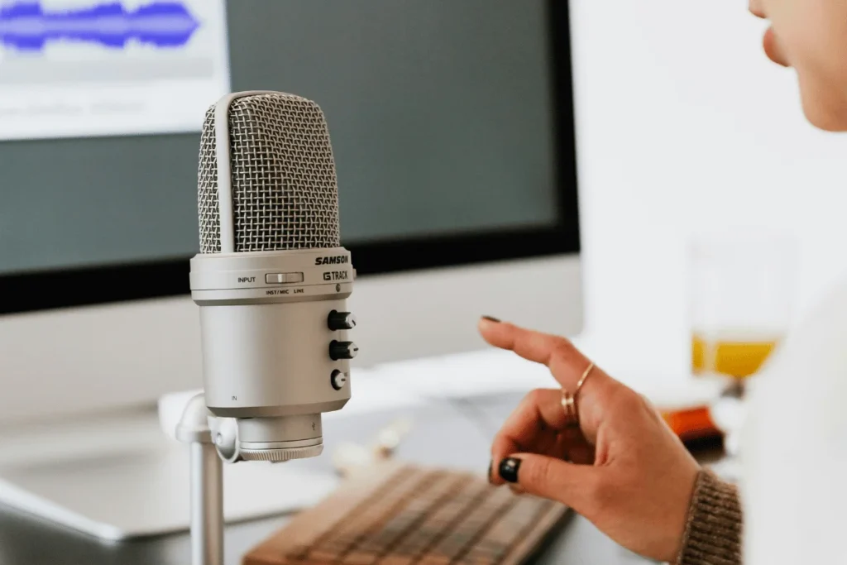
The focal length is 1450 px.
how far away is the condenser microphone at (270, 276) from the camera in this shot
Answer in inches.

29.2 in.

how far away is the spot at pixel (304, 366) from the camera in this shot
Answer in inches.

29.8 in.

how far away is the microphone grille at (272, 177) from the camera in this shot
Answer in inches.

29.2 in.

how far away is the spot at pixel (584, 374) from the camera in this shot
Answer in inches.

35.3 in.

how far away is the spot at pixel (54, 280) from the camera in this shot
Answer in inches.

36.8 in.

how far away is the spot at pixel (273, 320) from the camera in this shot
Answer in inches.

29.5 in.

